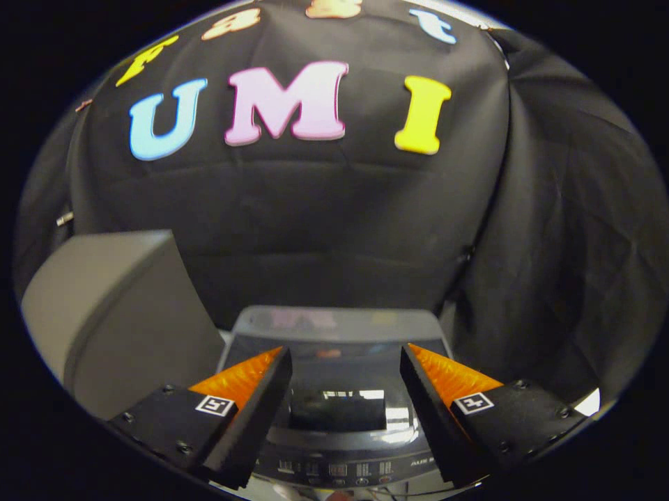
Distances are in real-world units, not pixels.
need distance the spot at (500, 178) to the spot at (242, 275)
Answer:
Approximately 1.047 metres.
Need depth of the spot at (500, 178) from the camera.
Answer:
0.624 metres or so.
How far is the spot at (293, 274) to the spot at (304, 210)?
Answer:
About 0.285 metres.
